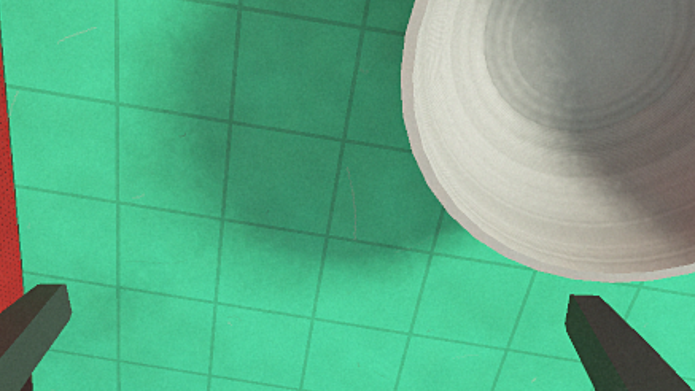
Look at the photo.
With respect to the fingers, the bowl at column 633, row 62 is located on the right.
In the pointing direction, the distance still to close between the jaws and the bowl at column 633, row 62 is 3 in.
To line up with the surface at column 86, row 294, the gripper must shift left.
